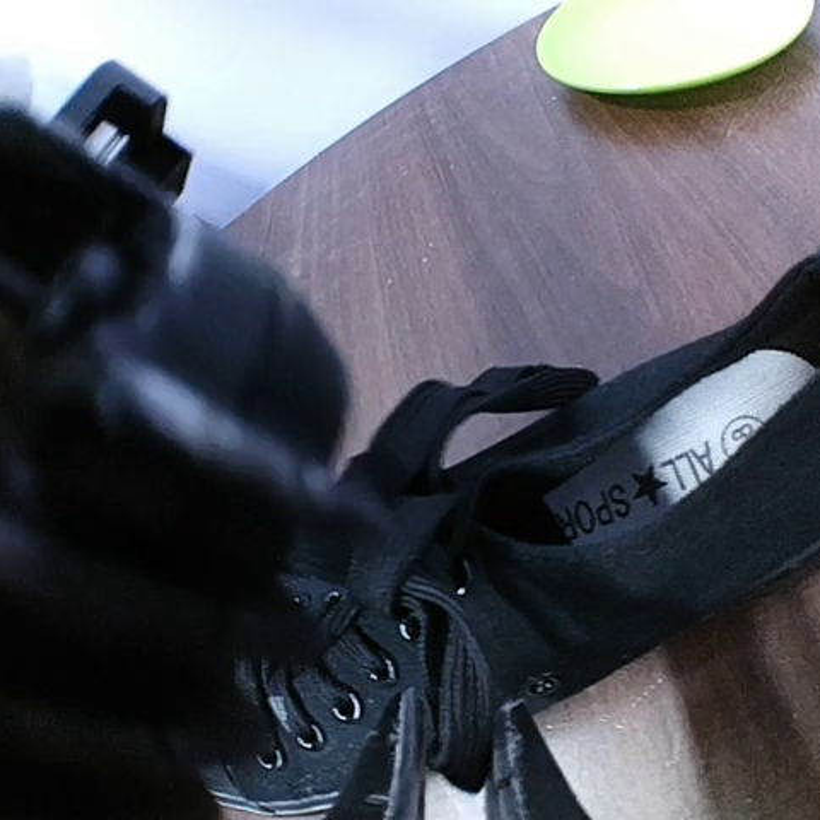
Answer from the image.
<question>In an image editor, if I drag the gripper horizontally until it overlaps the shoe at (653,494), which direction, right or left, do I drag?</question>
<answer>Right</answer>
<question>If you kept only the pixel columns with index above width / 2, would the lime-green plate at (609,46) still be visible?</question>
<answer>Yes</answer>
